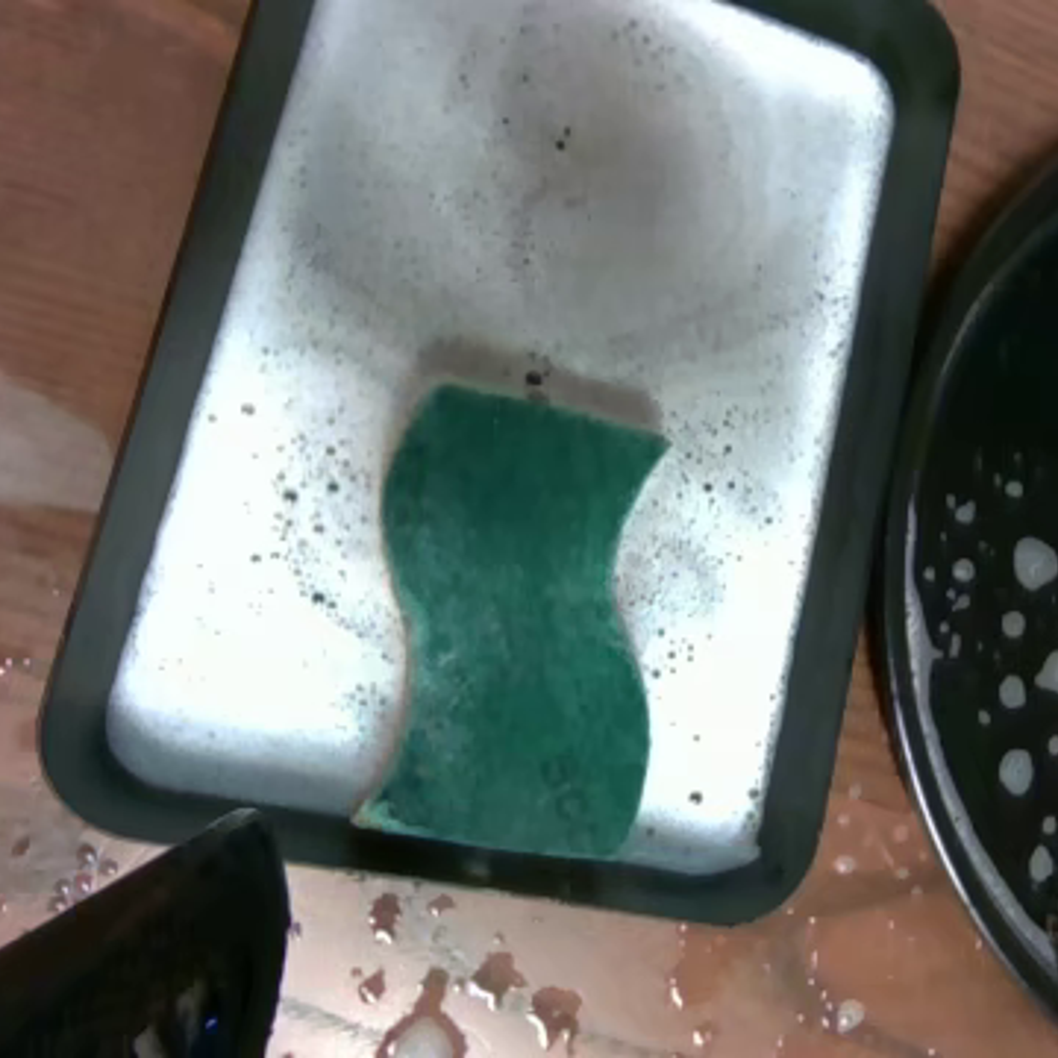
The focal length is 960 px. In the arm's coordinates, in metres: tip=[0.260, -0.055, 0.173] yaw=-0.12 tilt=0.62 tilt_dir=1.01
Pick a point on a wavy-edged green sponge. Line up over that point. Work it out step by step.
Wavy-edged green sponge: at (512, 633)
Going straight down, the gripper lands at: (491, 720)
Offset right in the picture ≈ 0.005 m
Offset up in the picture ≈ 0.022 m
Picture right, in the arm's axes = (cos(yaw), sin(yaw)) = (cos(-0.12), sin(-0.12)) = (0.993, -0.120)
Picture up, in the arm's axes = (-sin(yaw), cos(yaw)) = (0.120, 0.993)
Move = offset right * picture right + offset up * picture up = 0.005 * (0.993, -0.120) + 0.022 * (0.120, 0.993) = (0.008, 0.021) m
Goal = tip + move = (0.260, -0.055) + (0.008, 0.021) = (0.268, -0.034) m
Distance to move = sqrt(0.008^2 + 0.021^2) = 0.022 m
Already lined up (within 0.02 m)? 0.022 >= 0.02, so no
